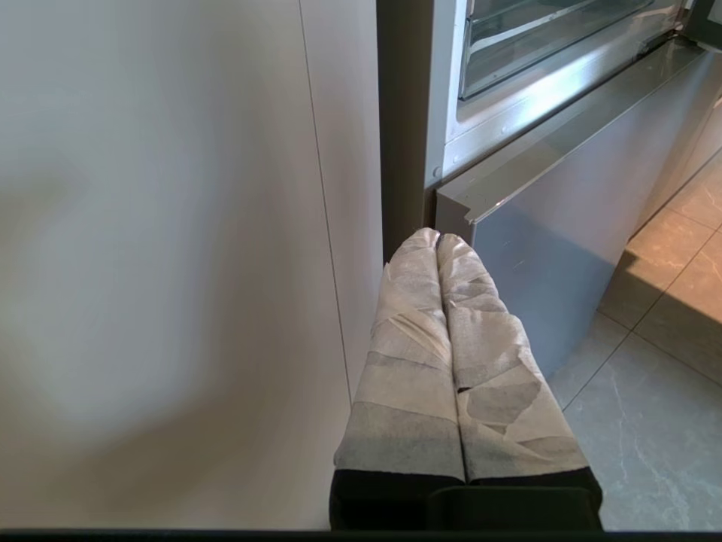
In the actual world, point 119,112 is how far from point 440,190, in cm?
I get 29.0 cm.
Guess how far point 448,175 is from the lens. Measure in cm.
48.9 cm from the camera.
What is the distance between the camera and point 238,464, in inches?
I'd estimate 20.5 in.
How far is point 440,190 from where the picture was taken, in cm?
Point 440,190 sits about 46.8 cm away.
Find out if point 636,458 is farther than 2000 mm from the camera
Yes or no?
No
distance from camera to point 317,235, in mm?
Somewhere near 419 mm.
